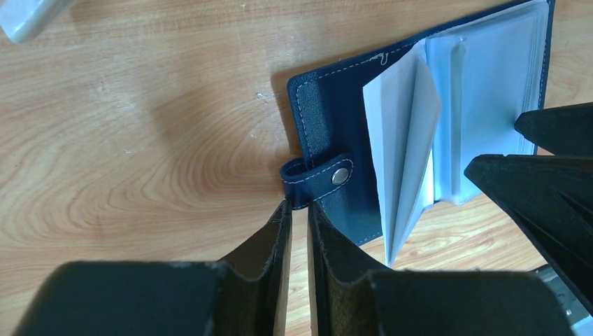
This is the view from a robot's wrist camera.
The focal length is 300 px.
So how far away from us is the surface at column 340, row 64 in this picture in metres? Tell me briefly.
Estimated at 0.136 metres.
Estimate the distance between the camera and the surface at column 149, row 33. In metres, please. Tell me briefly.
Around 0.110 metres.
I want the one farther from the camera, the surface at column 576, row 204 or the surface at column 394, row 232. Tell me briefly.
That's the surface at column 394, row 232.
Would you say the surface at column 211, row 169 lies more than 0.07 metres from where the camera is? Yes or no?
yes
I'd like the distance from the camera to the surface at column 250, row 52. In metres, please. Use a full sentence.
The camera is 0.124 metres from the surface at column 250, row 52.
What depth would a depth sensor at the camera report for the surface at column 144, row 232 in metres? Tell me briefly.
0.138 metres from the camera.
What's the length of the vector from the surface at column 340, row 64 to the surface at column 149, row 33 in metres? Tell me briefly.
Looks like 0.078 metres.
